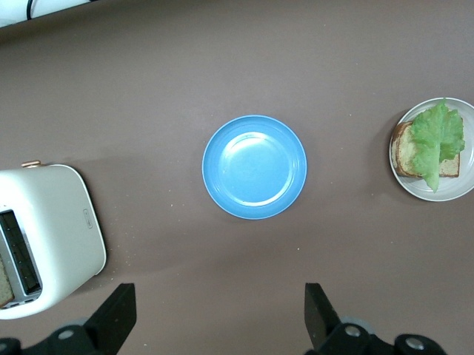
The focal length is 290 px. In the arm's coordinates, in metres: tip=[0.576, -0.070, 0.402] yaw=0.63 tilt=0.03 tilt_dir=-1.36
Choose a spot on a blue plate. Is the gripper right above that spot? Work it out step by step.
Blue plate: at (254, 160)
Where the gripper would land: (236, 189)
Gap right in the image ≈ 0.035 m
Gap up in the image ≈ 0.055 m
Image right, in the arm's axes = (cos(yaw), sin(yaw)) = (cos(0.63), sin(0.63)) = (0.808, 0.589)
Image up, in the arm's axes = (-sin(yaw), cos(yaw)) = (-0.589, 0.808)
Move = gap right × image right + gap up × image up = 0.035 × (0.808, 0.589) + 0.055 × (-0.589, 0.808) = (-0.004, 0.065) m
Target = tip + move = (0.576, -0.070) + (-0.004, 0.065) = (0.572, -0.005) m
Length of the move = √((-0.004)² + 0.065²) = 0.065 m
Lined up (within 0.02 m)? 0.065 ≥ 0.02, so no
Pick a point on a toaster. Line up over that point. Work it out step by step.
Toaster: at (52, 240)
Where the gripper would land: (236, 189)
Gap right in the image ≈ -0.274 m
Gap up in the image ≈ -0.054 m
Image right, in the arm's axes = (cos(yaw), sin(yaw)) = (cos(0.63), sin(0.63)) = (0.808, 0.589)
Image up, in the arm's axes = (-sin(yaw), cos(yaw)) = (-0.589, 0.808)
Move = gap right × image right + gap up × image up = -0.274 × (0.808, 0.589) + (-0.054) × (-0.589, 0.808) = (-0.190, -0.205) m
Target = tip + move = (0.576, -0.070) + (-0.190, -0.205) = (0.386, -0.275) m
Length of the move = √((-0.190)² + (-0.205)²) = 0.280 m
Lined up already (within 0.02 m)? 0.280 ≥ 0.02, so no
